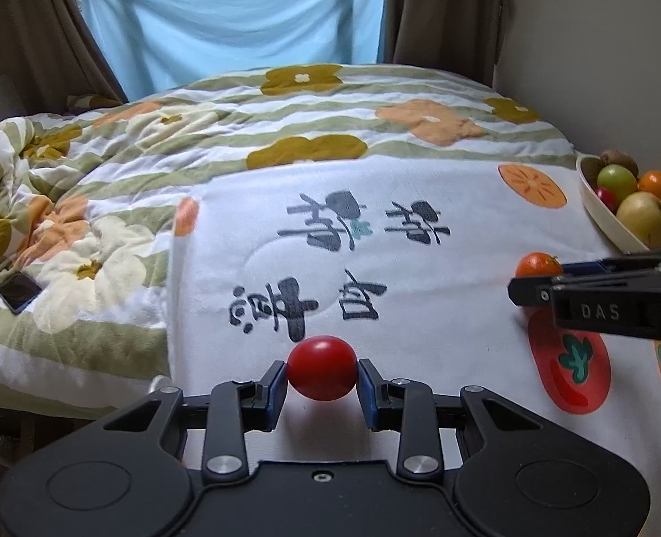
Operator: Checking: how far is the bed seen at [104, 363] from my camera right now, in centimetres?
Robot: Looks like 37.1 cm.
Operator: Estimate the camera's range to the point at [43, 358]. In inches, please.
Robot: Around 14.0 in.
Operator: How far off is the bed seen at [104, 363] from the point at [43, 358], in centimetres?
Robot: Roughly 13.0 cm.
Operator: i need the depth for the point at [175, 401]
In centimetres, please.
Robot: Estimated at 8.6 cm.
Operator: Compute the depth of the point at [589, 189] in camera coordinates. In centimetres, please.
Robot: Around 25.4 cm.
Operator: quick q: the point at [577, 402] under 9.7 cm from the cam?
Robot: no
